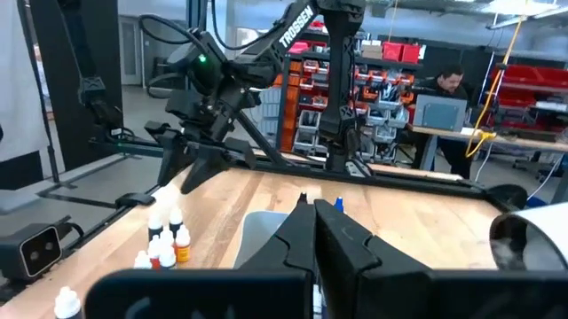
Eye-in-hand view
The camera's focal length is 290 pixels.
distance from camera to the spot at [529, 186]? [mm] It's 3150mm away.
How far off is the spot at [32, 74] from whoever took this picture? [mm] 2059mm from the camera.
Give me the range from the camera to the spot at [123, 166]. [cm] Roughly 283.6cm from the viewpoint.
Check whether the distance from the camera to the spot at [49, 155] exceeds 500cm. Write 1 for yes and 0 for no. 0
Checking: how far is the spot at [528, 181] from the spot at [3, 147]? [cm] I get 492.1cm.
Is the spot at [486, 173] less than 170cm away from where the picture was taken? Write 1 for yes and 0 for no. 0
